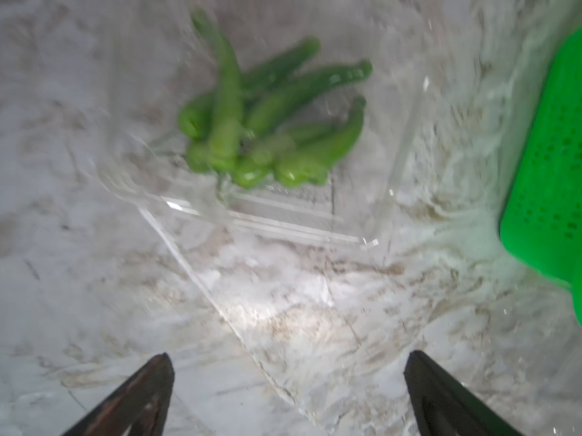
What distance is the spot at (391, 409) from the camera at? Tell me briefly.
Approximately 11.0 inches.
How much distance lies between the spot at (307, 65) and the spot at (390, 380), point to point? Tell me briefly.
Approximately 12.1 inches.
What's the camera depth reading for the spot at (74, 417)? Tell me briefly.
Close to 8.5 inches.
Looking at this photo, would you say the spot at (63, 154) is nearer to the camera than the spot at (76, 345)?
Yes
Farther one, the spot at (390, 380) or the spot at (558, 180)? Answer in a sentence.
It's the spot at (390, 380).
